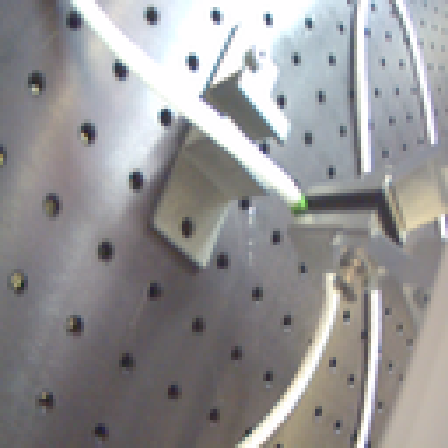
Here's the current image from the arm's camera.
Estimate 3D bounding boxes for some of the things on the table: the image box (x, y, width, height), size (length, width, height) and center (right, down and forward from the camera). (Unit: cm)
metal bracket: [206, 28, 84, 116]; [4.8, 2.8, 2.8]; [1.6, -5.1, 15.8] cm
metal bracket: [154, 130, 112, 136]; [3.2, 2.9, 2.2]; [-0.7, -0.7, 14.4] cm

